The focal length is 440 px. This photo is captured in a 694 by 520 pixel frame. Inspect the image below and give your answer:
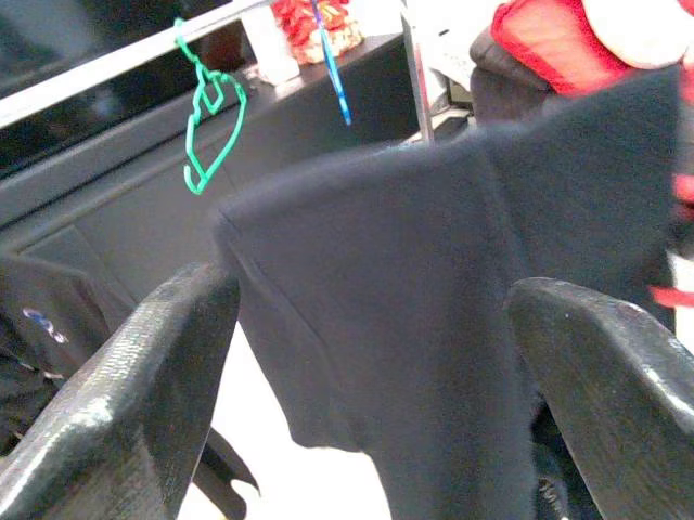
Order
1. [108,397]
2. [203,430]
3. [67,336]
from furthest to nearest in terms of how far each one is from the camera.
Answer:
[67,336]
[203,430]
[108,397]

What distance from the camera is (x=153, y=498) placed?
0.202 feet

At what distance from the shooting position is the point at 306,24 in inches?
55.09

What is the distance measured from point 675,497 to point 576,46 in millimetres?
1114

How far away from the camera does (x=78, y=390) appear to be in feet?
0.188

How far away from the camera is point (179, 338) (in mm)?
68

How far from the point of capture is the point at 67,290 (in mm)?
469

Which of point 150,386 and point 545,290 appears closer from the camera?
point 150,386

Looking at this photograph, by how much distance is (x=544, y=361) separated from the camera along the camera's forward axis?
8.8 centimetres

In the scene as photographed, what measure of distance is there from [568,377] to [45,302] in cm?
54.5

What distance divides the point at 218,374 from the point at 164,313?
0.85 inches

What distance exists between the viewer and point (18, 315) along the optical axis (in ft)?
1.633

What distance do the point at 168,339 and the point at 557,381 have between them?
0.070 m

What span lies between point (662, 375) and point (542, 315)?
0.094 ft

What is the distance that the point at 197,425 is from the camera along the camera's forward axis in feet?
0.241

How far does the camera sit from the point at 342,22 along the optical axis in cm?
141.6

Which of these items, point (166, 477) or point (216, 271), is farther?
point (216, 271)

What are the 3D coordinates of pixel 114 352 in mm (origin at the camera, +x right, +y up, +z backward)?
(-33, -13, -62)

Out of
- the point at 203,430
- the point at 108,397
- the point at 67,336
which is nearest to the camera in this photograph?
the point at 108,397

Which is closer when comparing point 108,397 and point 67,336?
point 108,397

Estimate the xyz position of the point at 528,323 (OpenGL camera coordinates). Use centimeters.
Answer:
(3.9, -1.4, -9.4)

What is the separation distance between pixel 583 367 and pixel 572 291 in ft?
0.049

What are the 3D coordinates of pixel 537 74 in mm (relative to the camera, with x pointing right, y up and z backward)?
(447, 439, -1041)
